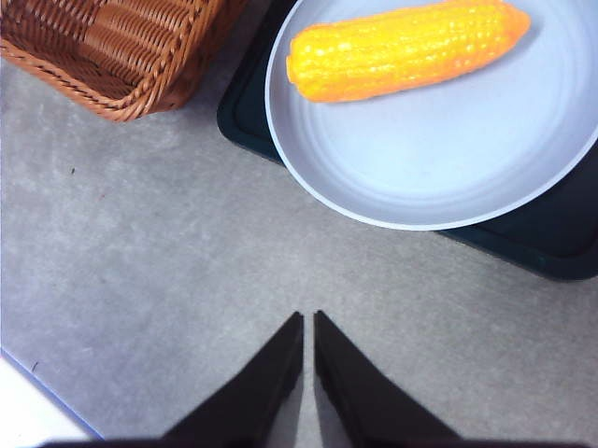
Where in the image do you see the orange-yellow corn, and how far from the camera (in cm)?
(405, 49), 23.7 cm

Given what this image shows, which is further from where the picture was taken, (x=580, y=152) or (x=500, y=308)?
(x=500, y=308)

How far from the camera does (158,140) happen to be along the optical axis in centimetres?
33.8

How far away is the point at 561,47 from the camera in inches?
9.59

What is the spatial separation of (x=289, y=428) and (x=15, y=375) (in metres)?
0.339

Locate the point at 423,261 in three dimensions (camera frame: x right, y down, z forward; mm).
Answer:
(70, 24, 253)

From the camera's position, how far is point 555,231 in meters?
0.230

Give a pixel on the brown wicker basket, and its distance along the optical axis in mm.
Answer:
[103, 56], 364 mm

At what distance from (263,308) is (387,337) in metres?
0.082

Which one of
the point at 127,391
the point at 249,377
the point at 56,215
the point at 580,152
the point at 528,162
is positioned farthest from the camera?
the point at 56,215

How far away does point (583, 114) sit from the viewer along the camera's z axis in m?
0.223

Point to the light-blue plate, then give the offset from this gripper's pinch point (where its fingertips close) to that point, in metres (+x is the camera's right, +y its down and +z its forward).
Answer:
(439, 158), offset (0.079, -0.069, 0.132)

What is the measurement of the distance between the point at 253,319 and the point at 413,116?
16.7 cm

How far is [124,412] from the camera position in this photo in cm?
29.3

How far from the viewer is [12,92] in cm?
41.0

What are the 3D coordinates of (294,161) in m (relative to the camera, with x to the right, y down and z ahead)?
(-0.007, -0.039, 0.263)

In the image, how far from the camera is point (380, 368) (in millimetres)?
247

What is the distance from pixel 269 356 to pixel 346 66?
0.198 metres

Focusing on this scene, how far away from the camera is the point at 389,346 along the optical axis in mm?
248

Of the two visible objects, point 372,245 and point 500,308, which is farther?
point 372,245

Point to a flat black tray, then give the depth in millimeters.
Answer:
[550, 233], 231 millimeters
